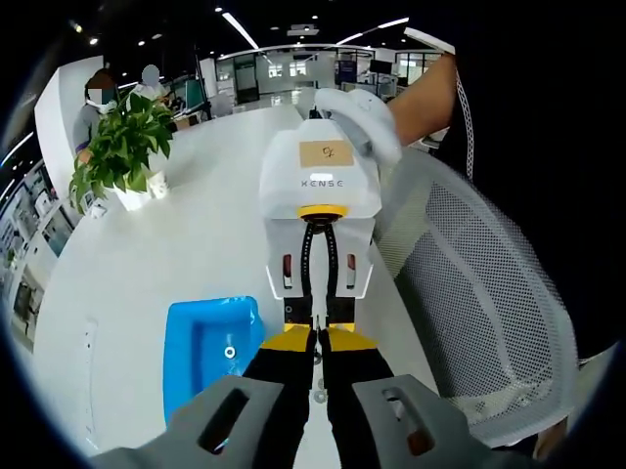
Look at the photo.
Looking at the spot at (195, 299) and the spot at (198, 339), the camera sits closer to the spot at (198, 339).
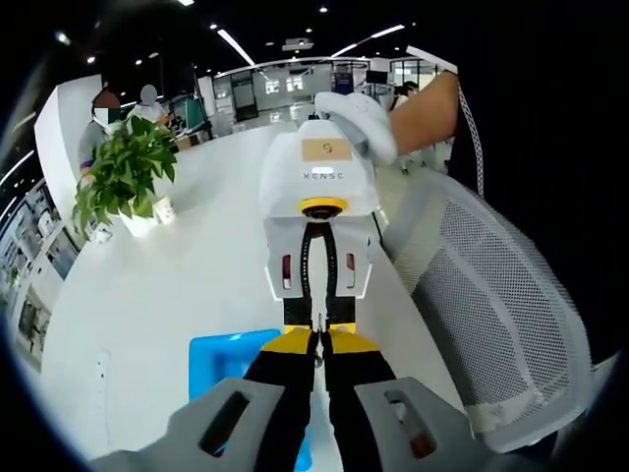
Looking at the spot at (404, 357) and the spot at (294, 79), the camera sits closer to the spot at (404, 357).
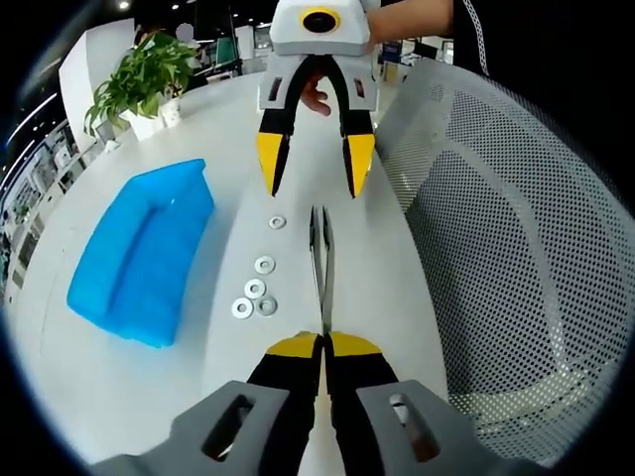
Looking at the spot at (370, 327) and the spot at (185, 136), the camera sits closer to the spot at (370, 327).
